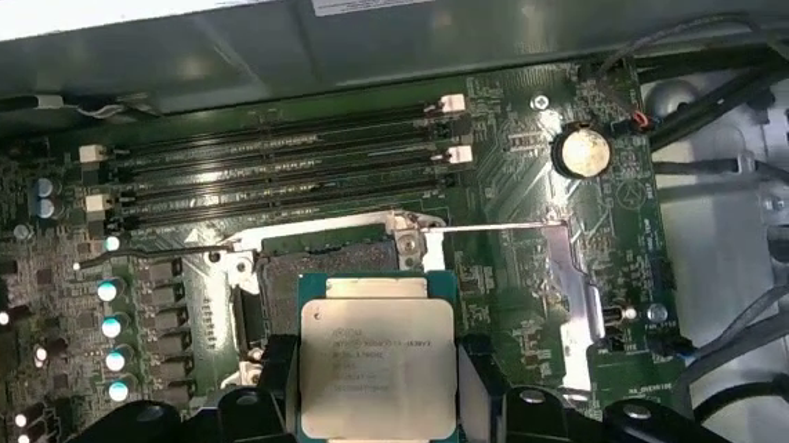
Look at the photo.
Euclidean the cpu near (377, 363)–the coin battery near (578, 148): 5.1 inches
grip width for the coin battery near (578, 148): 1.0 inches
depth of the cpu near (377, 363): 5.9 inches
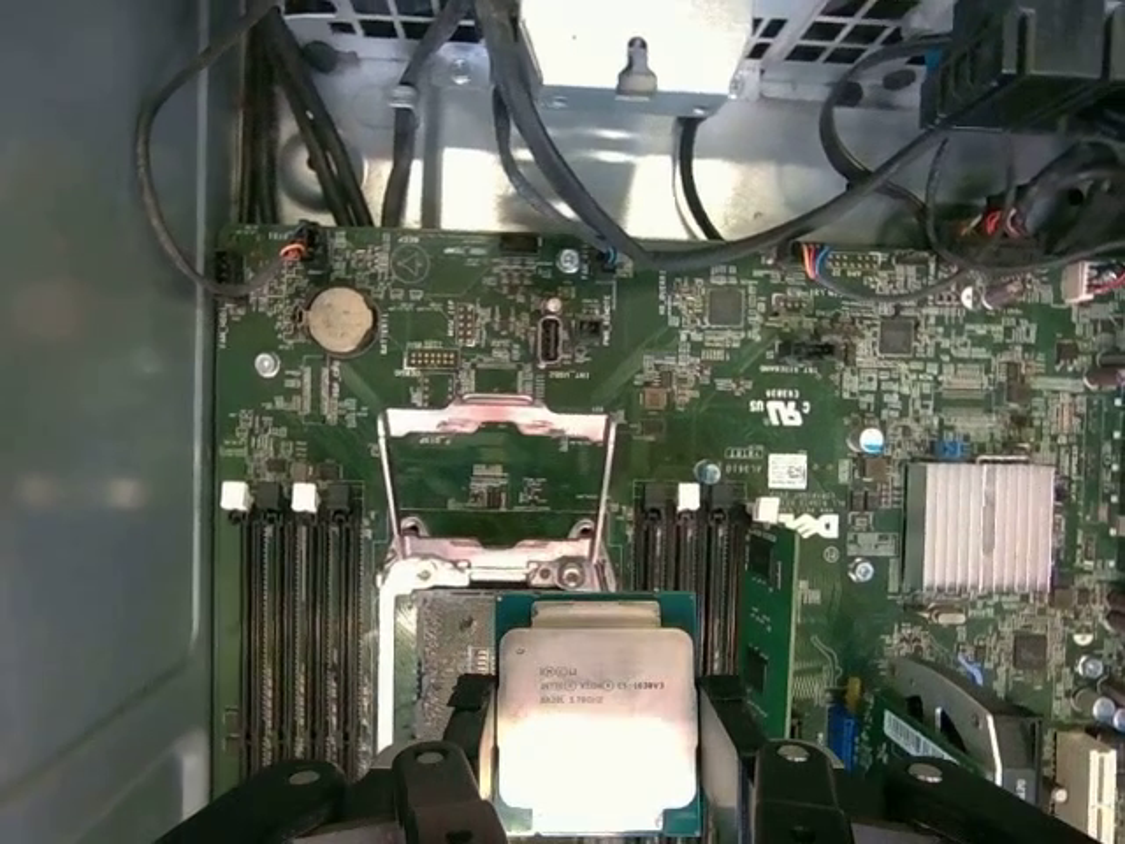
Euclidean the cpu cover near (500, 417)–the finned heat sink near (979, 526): 6.2 inches
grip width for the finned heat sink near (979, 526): 1.9 inches
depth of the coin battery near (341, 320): 8.5 inches
